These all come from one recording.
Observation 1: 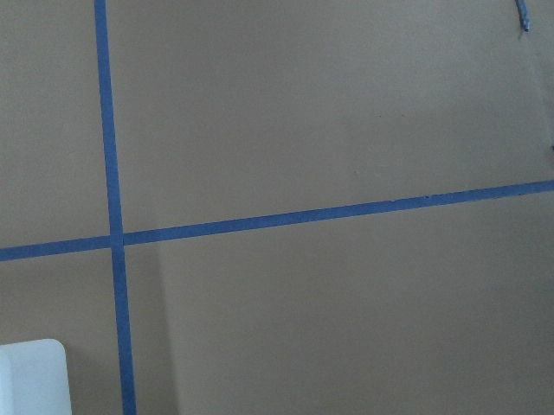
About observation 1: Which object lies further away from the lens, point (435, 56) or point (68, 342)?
point (435, 56)
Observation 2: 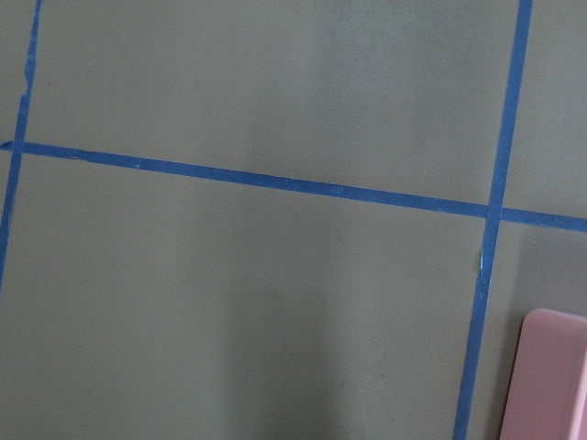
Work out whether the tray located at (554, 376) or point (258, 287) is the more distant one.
point (258, 287)
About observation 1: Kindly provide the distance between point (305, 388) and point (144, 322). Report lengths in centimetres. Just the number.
13.7
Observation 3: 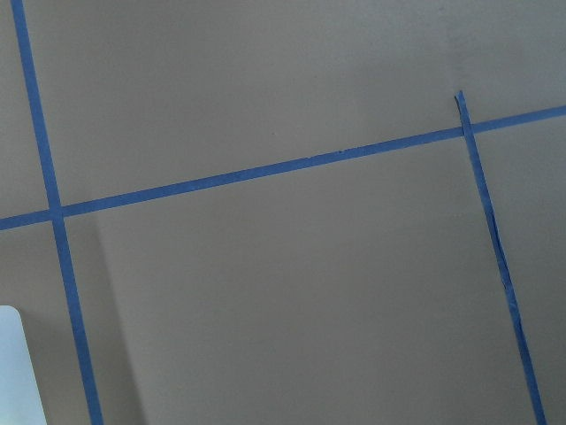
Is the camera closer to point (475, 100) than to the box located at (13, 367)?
No
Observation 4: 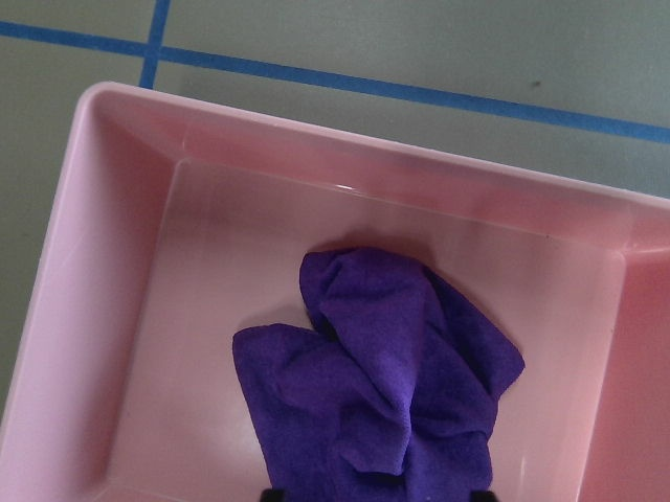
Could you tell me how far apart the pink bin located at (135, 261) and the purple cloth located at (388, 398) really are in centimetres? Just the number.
17.6
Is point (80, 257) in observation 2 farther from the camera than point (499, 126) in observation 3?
No
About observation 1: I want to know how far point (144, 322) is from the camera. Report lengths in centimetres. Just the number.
31.8
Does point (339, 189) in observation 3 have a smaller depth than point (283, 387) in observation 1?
No
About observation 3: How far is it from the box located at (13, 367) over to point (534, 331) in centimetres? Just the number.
48.2
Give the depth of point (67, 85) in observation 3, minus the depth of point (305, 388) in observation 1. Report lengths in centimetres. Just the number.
5.5
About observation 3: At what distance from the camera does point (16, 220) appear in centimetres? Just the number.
35.9
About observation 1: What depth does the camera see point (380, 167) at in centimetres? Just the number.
35.6
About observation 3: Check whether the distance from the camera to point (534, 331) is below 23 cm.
No
